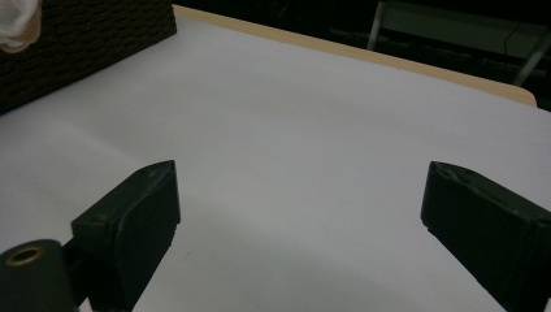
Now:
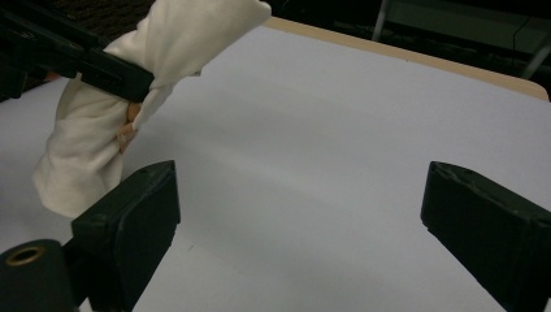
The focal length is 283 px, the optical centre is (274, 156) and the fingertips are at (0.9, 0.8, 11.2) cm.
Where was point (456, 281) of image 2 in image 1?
[452, 282]
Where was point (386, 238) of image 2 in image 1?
[382, 240]
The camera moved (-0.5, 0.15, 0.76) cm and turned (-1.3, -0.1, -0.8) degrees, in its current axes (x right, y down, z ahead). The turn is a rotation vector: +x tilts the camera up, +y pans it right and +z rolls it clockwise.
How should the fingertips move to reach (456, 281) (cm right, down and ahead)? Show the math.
Same point in image 1: (452, 282)
Lens distortion: small
Corrected for the turn = (452, 282) rotated by (1.3, 0.1, 0.8) degrees = (449, 277)
Parallax in x = 449 − 456 = -7 px, too small to triangulate
Depth by eye ≈ 20.1 cm
Right of the camera ≈ 13.1 cm
Down from the camera ≈ 9.0 cm
From the fingertips = (right, down, depth) − fingertips = (13.1, 9.0, 20.1) − (0.9, 0.8, 11.2) = (12.2, 8.2, 8.9) cm
Between the fingers? no
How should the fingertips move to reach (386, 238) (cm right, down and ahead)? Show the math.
Same point in image 1: (382, 240)
Lens distortion: small
Corrected for the turn = (382, 240) rotated by (1.3, 0.1, 0.8) degrees = (381, 235)
Parallax in x = 381 − 386 = -5 px, too small to triangulate
Depth by eye ≈ 22.1 cm
Right of the camera = (x − centre x) × depth ÷ focal length = (386 − 274) × 22.1 ÷ 283 = 8.7 cm
Down from the camera = (y − centre y) × depth ÷ focal length = (238 − 156) × 22.1 ÷ 283 = 6.4 cm
From the fingertips = (right, down, depth) − fingertips = (8.7, 6.4, 22.1) − (0.9, 0.8, 11.2) = (7.8, 5.6, 10.9) cm
Between the fingers? no
